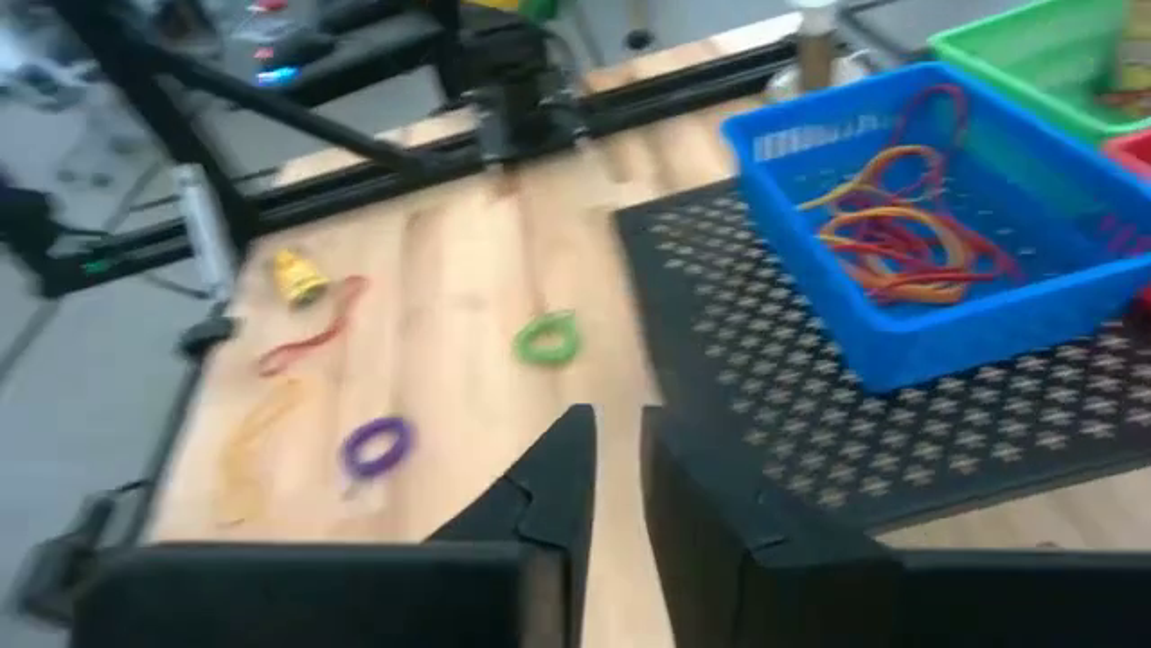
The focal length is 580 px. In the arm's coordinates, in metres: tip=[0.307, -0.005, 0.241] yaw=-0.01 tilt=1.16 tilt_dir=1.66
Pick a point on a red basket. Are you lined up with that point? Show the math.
Red basket: pixel (1128, 150)
Where the gripper would land if it went straight down: below the picture
Offset right in the picture ≈ 0.190 m
Offset up in the picture ≈ 0.136 m
Picture right, in the arm's axes = (cos(yaw), sin(yaw)) = (cos(-0.01), sin(-0.01)) = (1.000, -0.010)
Picture up, in the arm's axes = (-sin(yaw), cos(yaw)) = (0.010, 1.000)
Move = offset right × picture right + offset up × picture up = 0.190 × (1.000, -0.010) + 0.136 × (0.010, 1.000) = (0.191, 0.134) m
Target = tip + move = (0.307, -0.005) + (0.191, 0.134) = (0.498, 0.129) m
Distance to move = √(0.191² + 0.134²) = 0.233 m
Lined up (within 0.02 m)? 0.233 ≥ 0.02, so no
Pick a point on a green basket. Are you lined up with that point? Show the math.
Green basket: pixel (1036, 51)
Where the gripper would land if it went straight down: below the picture
Offset right in the picture ≈ 0.227 m
Offset up in the picture ≈ 0.258 m
Picture right, in the arm's axes = (cos(yaw), sin(yaw)) = (cos(-0.01), sin(-0.01)) = (1.000, -0.010)
Picture up, in the arm's axes = (-sin(yaw), cos(yaw)) = (0.010, 1.000)
Move = offset right × picture right + offset up × picture up = 0.227 × (1.000, -0.010) + 0.258 × (0.010, 1.000) = (0.230, 0.256) m
Target = tip + move = (0.307, -0.005) + (0.230, 0.256) = (0.537, 0.251) m
Distance to move = √(0.230² + 0.256²) = 0.344 m
Lined up (within 0.02 m)? 0.344 ≥ 0.02, so no
